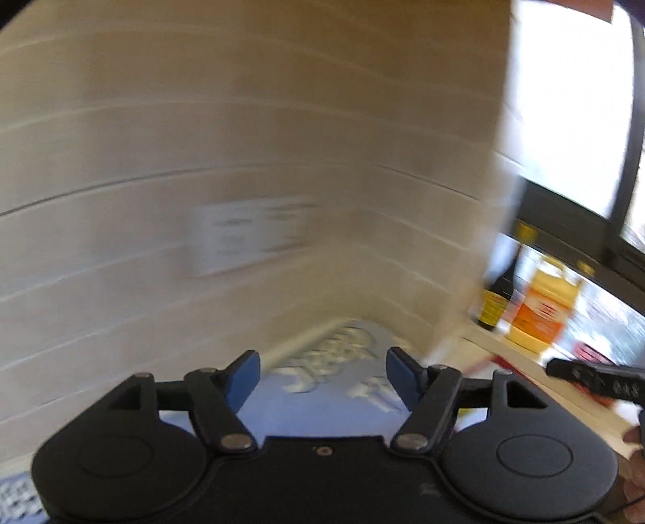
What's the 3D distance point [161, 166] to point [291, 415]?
36.7 centimeters.

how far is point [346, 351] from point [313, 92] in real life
41.1 centimeters.

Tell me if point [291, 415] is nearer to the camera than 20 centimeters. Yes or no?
No.

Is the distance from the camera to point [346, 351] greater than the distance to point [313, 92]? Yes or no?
Yes.

